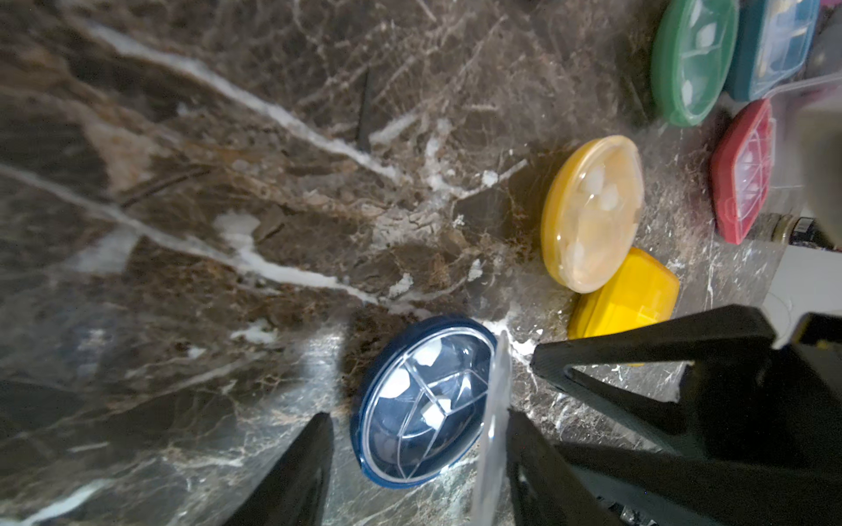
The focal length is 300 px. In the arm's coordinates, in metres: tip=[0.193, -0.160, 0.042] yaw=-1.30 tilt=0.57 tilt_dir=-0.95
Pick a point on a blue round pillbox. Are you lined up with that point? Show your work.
Blue round pillbox: pixel (423, 401)
Going straight down, the gripper lands at: (389, 391)
Error right in the picture ≈ 0.020 m
Error up in the picture ≈ -0.018 m
Picture right, in the arm's axes = (cos(yaw), sin(yaw)) = (cos(-1.30), sin(-1.30)) = (0.267, -0.964)
Picture up, in the arm's axes = (-sin(yaw), cos(yaw)) = (0.964, 0.267)
Move = error right × picture right + error up × picture up = 0.020 × (0.267, -0.964) + (-0.018) × (0.964, 0.267) = (-0.012, -0.024) m
New position = tip + move = (0.193, -0.160) + (-0.012, -0.024) = (0.181, -0.184) m
Length of the move = √((-0.012)² + (-0.024)²) = 0.027 m
Lined up (within 0.02 m)? 0.027 ≥ 0.02, so no
